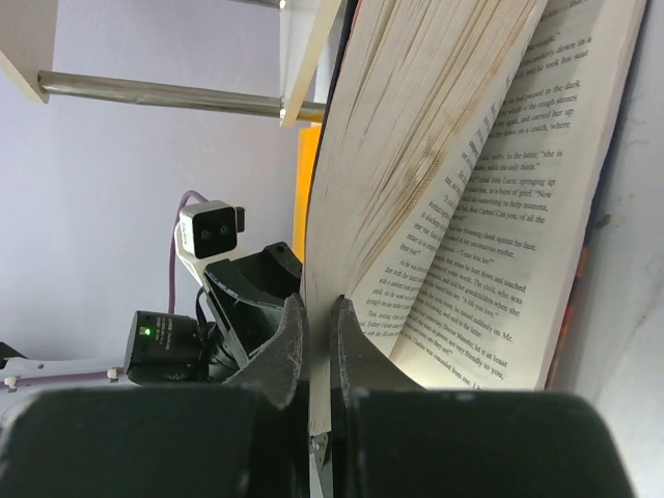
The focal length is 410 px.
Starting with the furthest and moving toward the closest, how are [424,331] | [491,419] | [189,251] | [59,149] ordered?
[59,149] > [189,251] > [424,331] > [491,419]

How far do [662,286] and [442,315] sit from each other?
10.0 cm

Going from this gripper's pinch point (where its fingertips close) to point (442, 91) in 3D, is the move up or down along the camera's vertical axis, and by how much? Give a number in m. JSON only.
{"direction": "up", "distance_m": 0.079}

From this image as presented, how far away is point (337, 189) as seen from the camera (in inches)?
5.27

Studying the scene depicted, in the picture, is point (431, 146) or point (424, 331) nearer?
point (431, 146)

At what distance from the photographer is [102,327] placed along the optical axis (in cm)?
79.3

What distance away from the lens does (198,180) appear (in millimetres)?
706

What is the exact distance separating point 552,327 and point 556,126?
0.084 metres

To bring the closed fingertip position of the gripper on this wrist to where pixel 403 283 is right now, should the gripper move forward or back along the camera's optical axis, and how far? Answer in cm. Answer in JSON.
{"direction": "forward", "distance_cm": 3.2}

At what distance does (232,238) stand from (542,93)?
24.7cm

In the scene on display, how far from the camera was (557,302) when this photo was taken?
0.541 feet

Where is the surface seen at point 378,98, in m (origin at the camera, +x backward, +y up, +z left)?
(-0.134, 0.050, -0.016)

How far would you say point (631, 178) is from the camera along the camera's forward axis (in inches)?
5.43

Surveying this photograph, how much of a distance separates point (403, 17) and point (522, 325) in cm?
13.2

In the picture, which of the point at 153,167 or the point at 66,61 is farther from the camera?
the point at 153,167

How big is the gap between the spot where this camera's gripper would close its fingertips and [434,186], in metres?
0.065

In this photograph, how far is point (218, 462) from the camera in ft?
0.101

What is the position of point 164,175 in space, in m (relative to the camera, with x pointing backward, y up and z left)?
(-0.690, 0.127, 0.283)

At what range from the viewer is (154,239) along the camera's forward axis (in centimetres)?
73.7

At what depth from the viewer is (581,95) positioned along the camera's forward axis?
0.514ft

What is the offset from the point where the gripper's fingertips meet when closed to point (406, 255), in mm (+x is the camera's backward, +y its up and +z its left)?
(-22, 18, -34)

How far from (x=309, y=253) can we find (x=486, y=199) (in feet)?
0.348

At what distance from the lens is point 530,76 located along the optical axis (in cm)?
18.1

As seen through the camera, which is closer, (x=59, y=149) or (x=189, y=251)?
(x=189, y=251)

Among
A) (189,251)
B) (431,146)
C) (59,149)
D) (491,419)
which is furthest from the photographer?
(59,149)

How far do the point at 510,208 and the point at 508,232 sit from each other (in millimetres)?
11

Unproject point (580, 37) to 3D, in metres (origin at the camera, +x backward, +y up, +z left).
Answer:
(-0.158, 0.083, -0.098)
